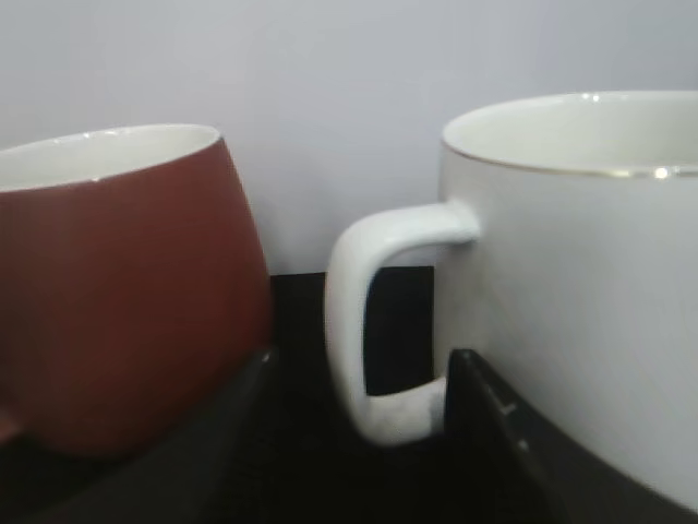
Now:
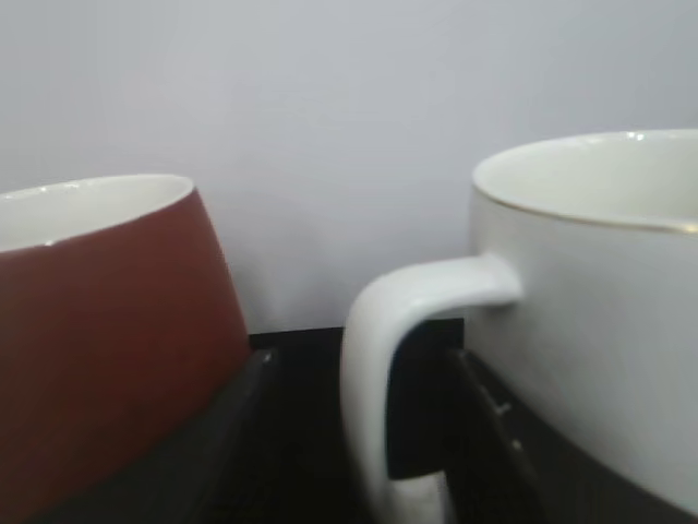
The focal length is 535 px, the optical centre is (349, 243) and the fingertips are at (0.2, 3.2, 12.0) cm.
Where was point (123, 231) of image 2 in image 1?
[159, 173]
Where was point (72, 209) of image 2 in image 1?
[112, 152]
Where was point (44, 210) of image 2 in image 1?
[88, 152]
